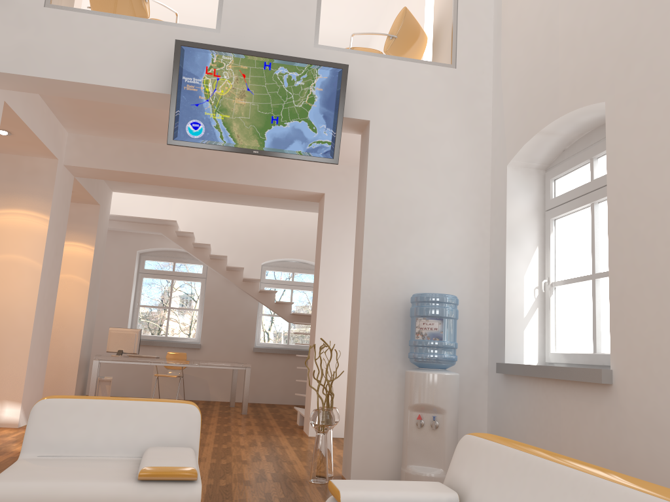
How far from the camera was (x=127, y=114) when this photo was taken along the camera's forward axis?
626 centimetres

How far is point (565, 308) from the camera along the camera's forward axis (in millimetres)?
4724

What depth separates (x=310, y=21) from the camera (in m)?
5.07

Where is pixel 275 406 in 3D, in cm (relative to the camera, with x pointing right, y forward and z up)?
(-104, 1018, -274)

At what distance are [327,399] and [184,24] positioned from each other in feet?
11.0

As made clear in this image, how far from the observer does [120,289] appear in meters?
10.5

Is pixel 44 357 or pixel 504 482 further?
pixel 44 357

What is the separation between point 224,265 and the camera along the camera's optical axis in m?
10.3

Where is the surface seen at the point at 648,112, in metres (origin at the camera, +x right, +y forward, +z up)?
(1.71, 3.18, 0.76)

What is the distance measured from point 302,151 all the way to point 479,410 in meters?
2.59

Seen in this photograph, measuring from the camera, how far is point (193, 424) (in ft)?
10.9

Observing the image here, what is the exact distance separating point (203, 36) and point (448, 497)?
4.04m

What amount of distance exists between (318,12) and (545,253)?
2.86 metres

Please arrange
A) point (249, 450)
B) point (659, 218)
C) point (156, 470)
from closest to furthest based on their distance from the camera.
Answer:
point (156, 470) < point (659, 218) < point (249, 450)

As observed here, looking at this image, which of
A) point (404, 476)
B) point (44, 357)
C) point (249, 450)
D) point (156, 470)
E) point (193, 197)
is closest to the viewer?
point (156, 470)

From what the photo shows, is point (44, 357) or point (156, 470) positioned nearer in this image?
point (156, 470)

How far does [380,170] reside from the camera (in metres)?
4.96

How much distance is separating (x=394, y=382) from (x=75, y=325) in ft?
18.9

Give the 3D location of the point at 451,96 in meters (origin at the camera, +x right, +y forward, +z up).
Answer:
(1.04, 5.19, 1.38)

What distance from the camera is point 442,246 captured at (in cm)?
495

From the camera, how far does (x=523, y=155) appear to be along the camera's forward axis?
15.4 feet

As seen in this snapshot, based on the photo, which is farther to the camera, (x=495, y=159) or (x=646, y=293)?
(x=495, y=159)

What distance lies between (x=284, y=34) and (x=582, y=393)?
3.67m
